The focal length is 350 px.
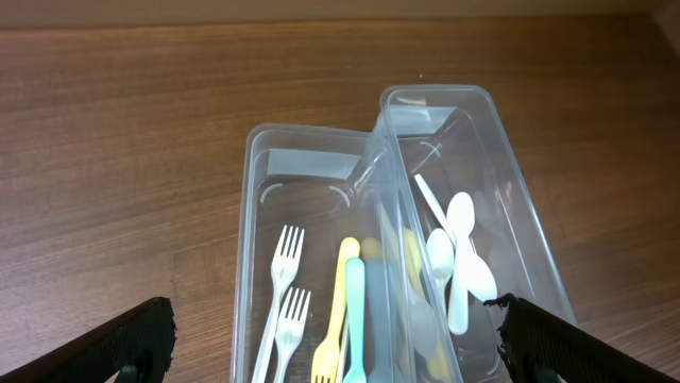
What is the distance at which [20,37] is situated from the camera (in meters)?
0.372

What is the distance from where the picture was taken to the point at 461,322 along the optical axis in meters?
0.370

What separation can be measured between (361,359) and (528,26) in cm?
61.1

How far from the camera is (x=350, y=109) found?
17.57 inches

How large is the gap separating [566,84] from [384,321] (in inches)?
19.90

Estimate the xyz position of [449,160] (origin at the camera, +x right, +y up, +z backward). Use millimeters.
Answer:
(140, 42, -445)

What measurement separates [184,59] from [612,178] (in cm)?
62.9

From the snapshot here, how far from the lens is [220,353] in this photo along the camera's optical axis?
1.040 ft

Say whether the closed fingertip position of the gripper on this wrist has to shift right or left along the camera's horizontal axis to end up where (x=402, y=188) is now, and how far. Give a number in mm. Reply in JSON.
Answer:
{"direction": "right", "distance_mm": 57}

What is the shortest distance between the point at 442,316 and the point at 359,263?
0.105m

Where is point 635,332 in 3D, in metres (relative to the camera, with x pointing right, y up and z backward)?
(0.377, -0.179, -0.437)

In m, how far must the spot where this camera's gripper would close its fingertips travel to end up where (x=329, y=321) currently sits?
0.272

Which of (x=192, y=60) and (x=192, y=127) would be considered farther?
(x=192, y=60)

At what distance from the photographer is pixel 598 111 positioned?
569mm

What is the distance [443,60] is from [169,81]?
38.1cm

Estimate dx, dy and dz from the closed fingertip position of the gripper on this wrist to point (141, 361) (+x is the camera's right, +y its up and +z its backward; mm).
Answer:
(-47, -7, 13)

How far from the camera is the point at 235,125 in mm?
399

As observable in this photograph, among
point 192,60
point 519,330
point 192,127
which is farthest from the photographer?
point 192,60

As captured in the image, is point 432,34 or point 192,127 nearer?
point 192,127

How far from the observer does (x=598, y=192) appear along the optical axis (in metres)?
0.505

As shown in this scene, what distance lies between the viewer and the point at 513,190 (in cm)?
35.6

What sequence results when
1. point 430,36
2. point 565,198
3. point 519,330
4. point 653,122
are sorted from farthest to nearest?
point 653,122 → point 430,36 → point 565,198 → point 519,330

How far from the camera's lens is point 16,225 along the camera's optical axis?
0.312 m

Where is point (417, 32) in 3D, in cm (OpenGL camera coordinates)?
(11.6, 24.4, -52.5)

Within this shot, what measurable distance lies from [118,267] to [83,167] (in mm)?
110

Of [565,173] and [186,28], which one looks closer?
[186,28]

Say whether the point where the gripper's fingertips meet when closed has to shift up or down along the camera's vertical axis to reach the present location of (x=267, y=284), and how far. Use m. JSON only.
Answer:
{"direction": "down", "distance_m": 0.059}
